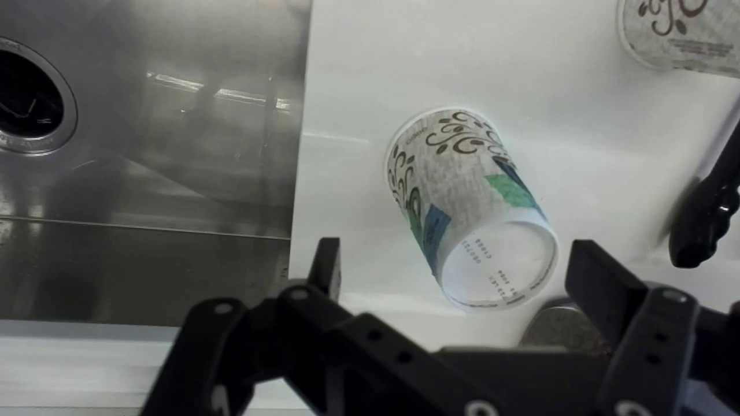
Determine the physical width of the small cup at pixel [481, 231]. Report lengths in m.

about 0.063 m

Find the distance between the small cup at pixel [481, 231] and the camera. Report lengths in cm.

about 19.7 cm

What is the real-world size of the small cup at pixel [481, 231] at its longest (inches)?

about 5.2 in

